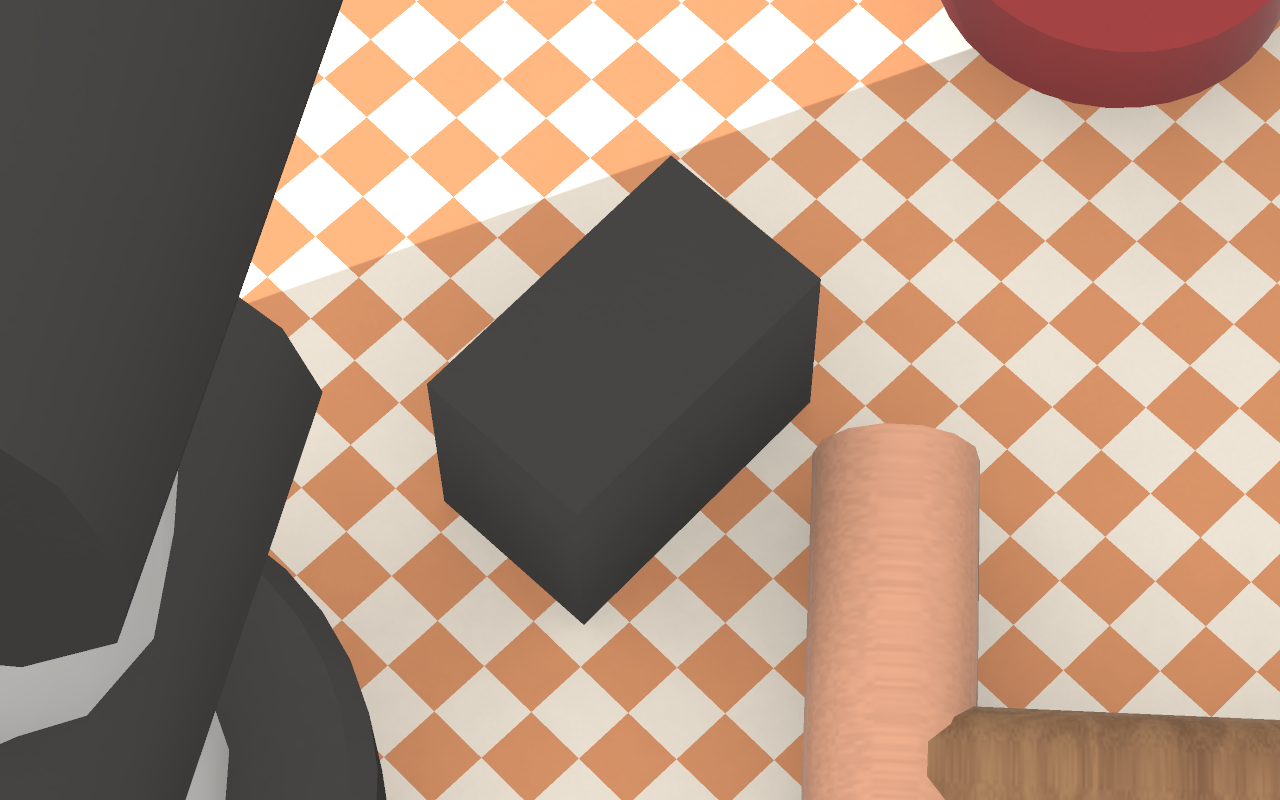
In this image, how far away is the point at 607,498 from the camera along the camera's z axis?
533 millimetres

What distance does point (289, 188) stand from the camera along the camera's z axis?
60.2 cm

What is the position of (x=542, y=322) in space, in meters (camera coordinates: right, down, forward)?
(-0.015, -0.012, 0.540)

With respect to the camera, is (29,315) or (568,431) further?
(568,431)

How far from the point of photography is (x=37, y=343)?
27.3 cm

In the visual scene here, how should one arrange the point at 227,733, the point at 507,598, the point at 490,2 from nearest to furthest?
1. the point at 227,733
2. the point at 507,598
3. the point at 490,2

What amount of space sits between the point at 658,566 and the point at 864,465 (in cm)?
4.2

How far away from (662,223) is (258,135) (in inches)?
9.86

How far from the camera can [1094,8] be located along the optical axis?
0.59 metres

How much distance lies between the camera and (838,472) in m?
0.55

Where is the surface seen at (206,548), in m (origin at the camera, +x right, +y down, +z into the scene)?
(-0.054, 0.019, 0.439)

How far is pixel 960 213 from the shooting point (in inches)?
23.58

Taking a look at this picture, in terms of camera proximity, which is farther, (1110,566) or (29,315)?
(1110,566)

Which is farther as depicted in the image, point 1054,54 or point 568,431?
point 1054,54

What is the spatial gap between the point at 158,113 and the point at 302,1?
0.98 inches

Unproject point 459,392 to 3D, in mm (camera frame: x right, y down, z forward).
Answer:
(-27, -1, 535)

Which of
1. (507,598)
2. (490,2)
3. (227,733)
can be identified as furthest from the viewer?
(490,2)

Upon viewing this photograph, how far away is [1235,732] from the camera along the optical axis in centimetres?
53.5

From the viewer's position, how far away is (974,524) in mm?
554

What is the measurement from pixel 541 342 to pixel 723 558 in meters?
0.06

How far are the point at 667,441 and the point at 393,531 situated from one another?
0.198 ft

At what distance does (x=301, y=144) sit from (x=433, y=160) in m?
0.02

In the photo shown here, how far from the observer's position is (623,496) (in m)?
0.54
